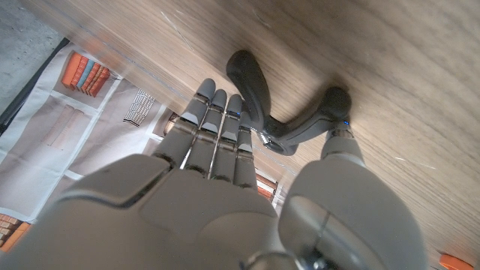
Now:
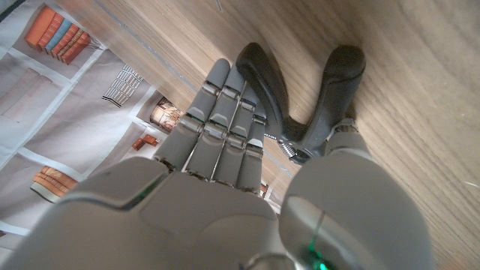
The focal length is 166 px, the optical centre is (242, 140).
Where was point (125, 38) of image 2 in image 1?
[135, 70]
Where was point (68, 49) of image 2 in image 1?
[93, 83]
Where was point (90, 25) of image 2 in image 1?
[107, 61]
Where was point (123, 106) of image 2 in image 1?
[140, 126]
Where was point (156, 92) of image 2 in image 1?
[167, 109]
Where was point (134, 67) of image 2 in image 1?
[146, 90]
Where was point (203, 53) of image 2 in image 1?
[193, 78]
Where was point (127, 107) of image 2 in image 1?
[144, 126]
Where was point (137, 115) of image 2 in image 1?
[153, 132]
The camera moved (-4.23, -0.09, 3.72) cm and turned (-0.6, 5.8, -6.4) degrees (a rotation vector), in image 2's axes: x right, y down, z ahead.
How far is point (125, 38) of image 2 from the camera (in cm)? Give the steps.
In image 1: (135, 70)
Lens distortion: small, but non-square pixels can throw off triangulation
Depth ≈ 33.5 cm
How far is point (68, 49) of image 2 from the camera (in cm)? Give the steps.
In image 1: (93, 83)
Lens distortion: small, but non-square pixels can throw off triangulation
Depth ≈ 49.8 cm
